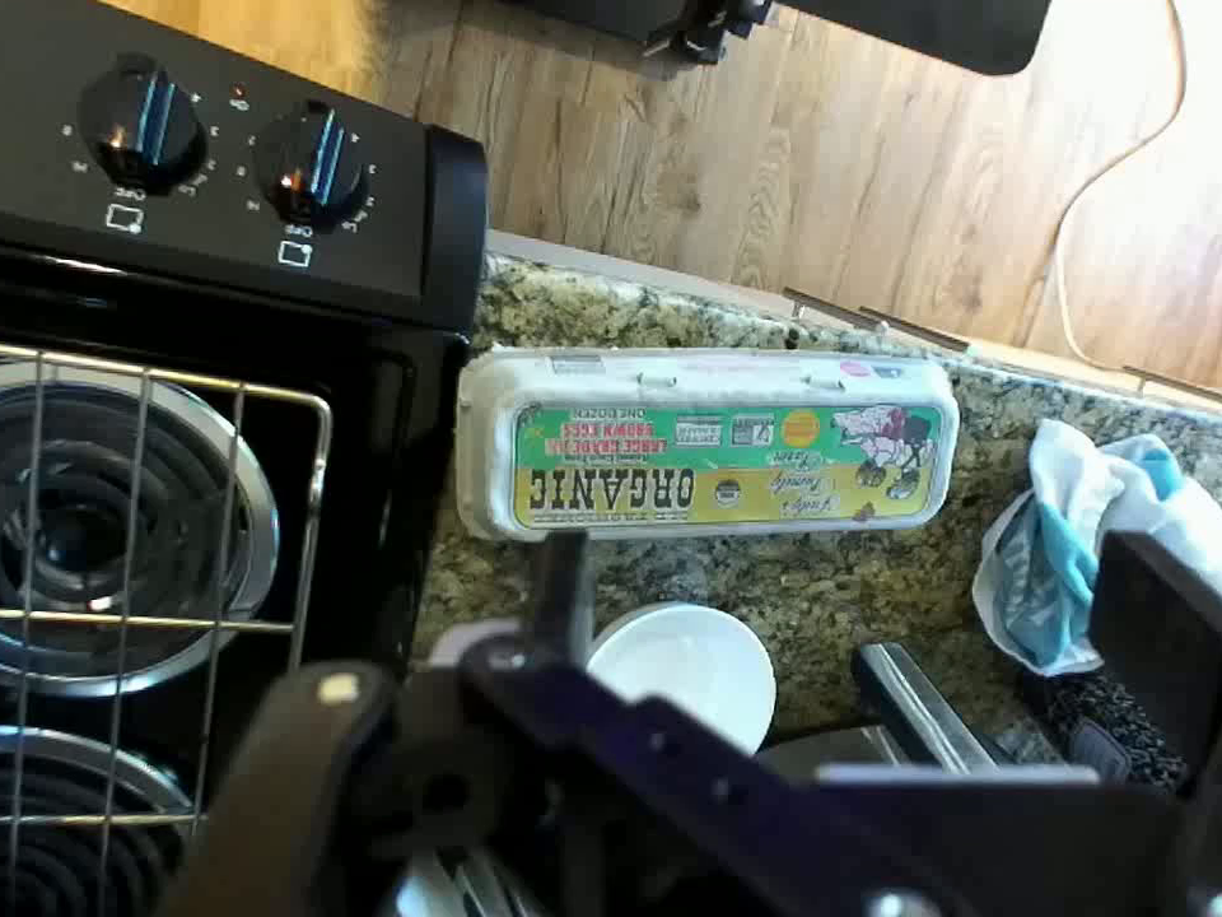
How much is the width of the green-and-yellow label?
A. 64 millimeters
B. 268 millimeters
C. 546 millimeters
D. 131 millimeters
A. 64 millimeters
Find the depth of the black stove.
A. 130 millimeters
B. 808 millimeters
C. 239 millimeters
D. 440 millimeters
D. 440 millimeters
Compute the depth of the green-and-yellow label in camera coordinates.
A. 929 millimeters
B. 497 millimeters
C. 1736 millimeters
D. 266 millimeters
B. 497 millimeters
